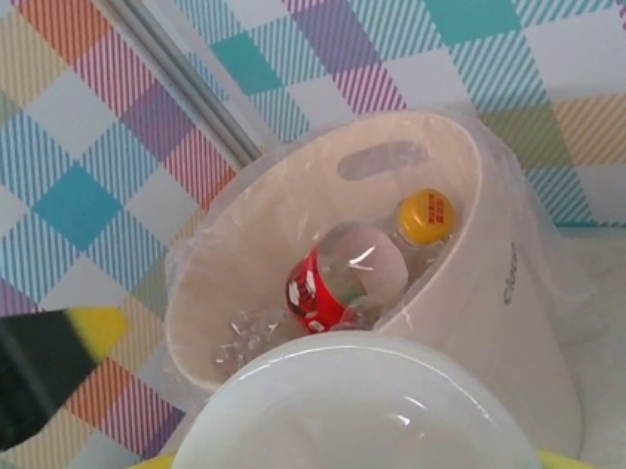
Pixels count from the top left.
Input: How far does the spot at 607,312 lie from the point of view of this shot? Answer in a sentence.
Output: The range from the camera to the spot at 607,312 is 57.5 centimetres.
Input: Between the spot at 318,254 and the spot at 192,377, how far is it? Answer in a sentence.
Output: The vector from the spot at 192,377 to the spot at 318,254 has a length of 11.4 centimetres.
Input: Order the spot at 318,254 and the spot at 399,159 by distance to the camera: which is closest? Answer in a sentence.
Output: The nearer to the camera, of the spot at 318,254 and the spot at 399,159, is the spot at 318,254.
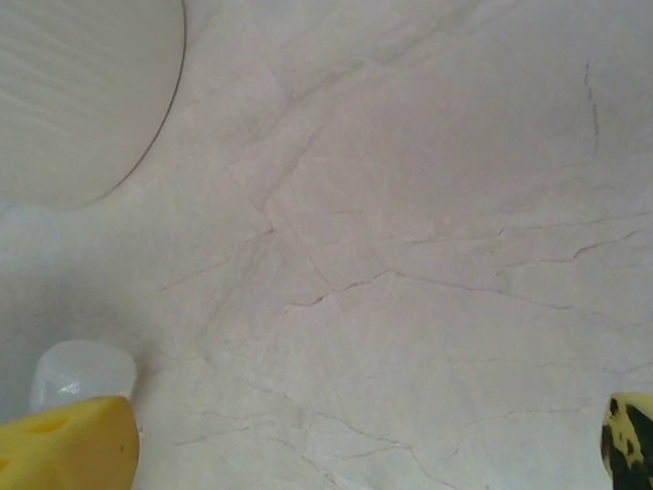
Input: How far does the spot at 539,44 lie from the point of view of this shot? Answer in a sentence.
Output: The range from the camera to the spot at 539,44 is 25.0 centimetres.
Input: Between the spot at 310,86 and the spot at 539,44, how far is it? Answer in a sentence.
Output: The vector from the spot at 539,44 to the spot at 310,86 has a length of 13.5 centimetres.
Input: Order the spot at 131,347 and the spot at 495,130 by distance to the camera: which is closest? Answer in a sentence.
Output: The nearer to the camera, of the spot at 131,347 and the spot at 495,130, is the spot at 495,130.
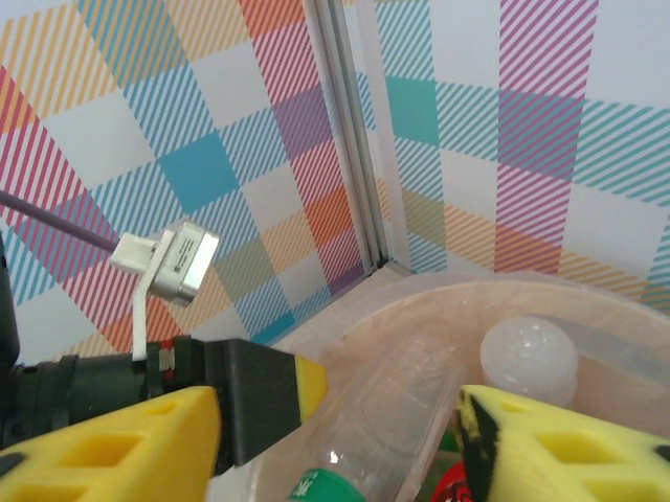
Input: How far does the spot at 561,112 lie from the point of view of this shot? Answer in a sentence.
Output: The range from the camera to the spot at 561,112 is 39.1 centimetres.
Input: Between the spot at 119,228 and the spot at 325,287, how far is it? Answer in a sentence.
Output: The vector from the spot at 325,287 to the spot at 119,228 has a length of 38.3 centimetres.
Input: Order the spot at 119,228 and the spot at 476,55 by distance to the camera: which is closest? Answer in a sentence.
Output: The nearer to the camera, of the spot at 119,228 and the spot at 476,55, is the spot at 476,55.
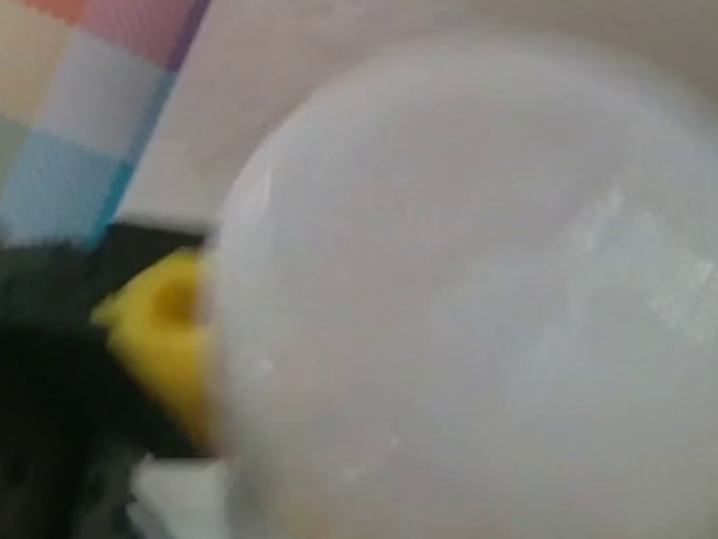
Input: How far does the spot at 596,28 lie from the point of view of this shot? Answer in a sentence.
Output: The range from the camera to the spot at 596,28 is 31.6 centimetres.
Input: Between the spot at 596,28 and the spot at 185,513, how far is it? Answer in a sentence.
Output: The vector from the spot at 185,513 to the spot at 596,28 has a length of 37.3 centimetres.
Input: Order the spot at 470,254 and the spot at 183,498 by distance to the camera: which is closest? Answer in a sentence.
Output: The nearer to the camera, of the spot at 470,254 and the spot at 183,498, is the spot at 470,254.
